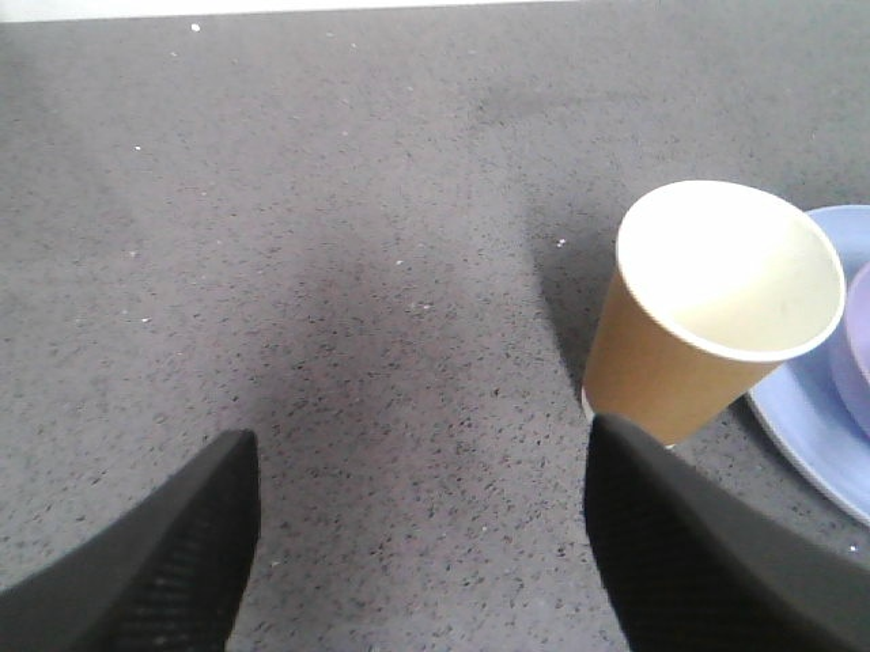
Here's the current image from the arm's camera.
Question: Suppose the cup gets bumped rightward in the photo. Does that move it toward the centre? Format: JSON
Answer: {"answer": "no"}

Question: Suppose the lens faces south horizontally: is the bowl @ <850, 342> more to the east or west of the image centre? Format: JSON
Answer: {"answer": "west"}

Question: If you push the bowl @ <850, 342> toward the centre of the photo, on which side of it are you, right or left? Format: JSON
Answer: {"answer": "right"}

